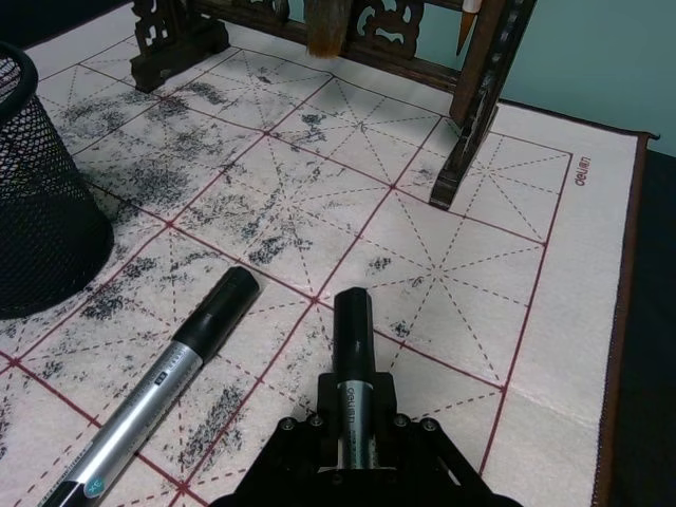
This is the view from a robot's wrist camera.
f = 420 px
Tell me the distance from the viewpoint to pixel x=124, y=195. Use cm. Roughly 25.5 centimetres.
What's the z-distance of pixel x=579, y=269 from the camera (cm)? Roughly 23.0 centimetres.
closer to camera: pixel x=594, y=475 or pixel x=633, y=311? Pixel x=594, y=475.
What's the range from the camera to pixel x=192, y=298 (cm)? Roughly 21.2 centimetres.
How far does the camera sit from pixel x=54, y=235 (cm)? Roughly 19.0 centimetres.
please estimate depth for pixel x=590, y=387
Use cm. Roughly 18.7 centimetres.
